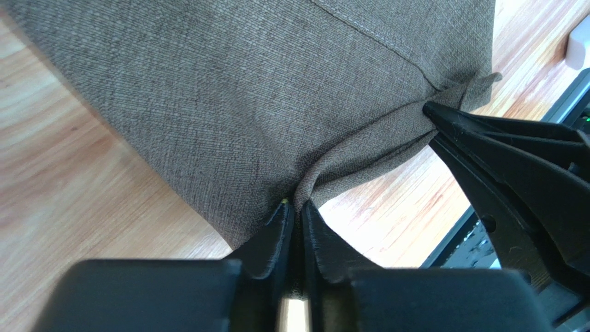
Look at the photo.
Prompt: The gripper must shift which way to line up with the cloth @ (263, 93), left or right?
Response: Easy: left.

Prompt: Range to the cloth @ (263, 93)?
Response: About 0.13 meters from the camera.

